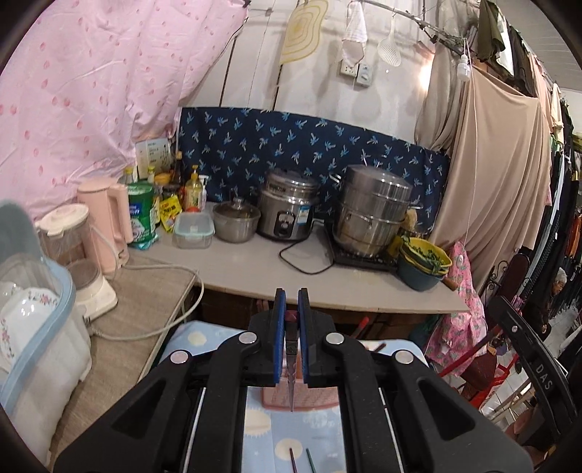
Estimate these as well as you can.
The camera sees the spot at (463,169) at a depth of 88.7cm.
The distance separating the spot at (145,100) and the spot at (466,211) is roughly 162.7cm.
From the viewpoint of this photo, the spot at (463,345) is 76.4cm away.
From the lens, the spot at (145,100) is about 62.4cm away.
The camera sees the spot at (466,211) at a depth of 95.4cm.
In camera coordinates, the spot at (169,287) has a depth of 51.1cm.
